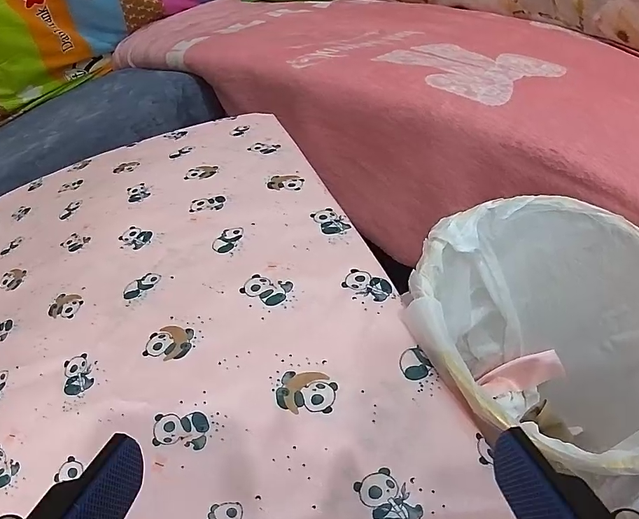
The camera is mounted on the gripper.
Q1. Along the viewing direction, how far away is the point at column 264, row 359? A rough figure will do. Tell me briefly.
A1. 253 millimetres.

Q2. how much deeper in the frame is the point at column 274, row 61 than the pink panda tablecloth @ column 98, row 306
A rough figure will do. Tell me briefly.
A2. My estimate is 313 millimetres.

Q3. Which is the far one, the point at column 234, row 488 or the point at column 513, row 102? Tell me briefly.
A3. The point at column 513, row 102, by depth.

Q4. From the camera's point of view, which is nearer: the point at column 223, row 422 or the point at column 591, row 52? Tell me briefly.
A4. The point at column 223, row 422 is nearer.

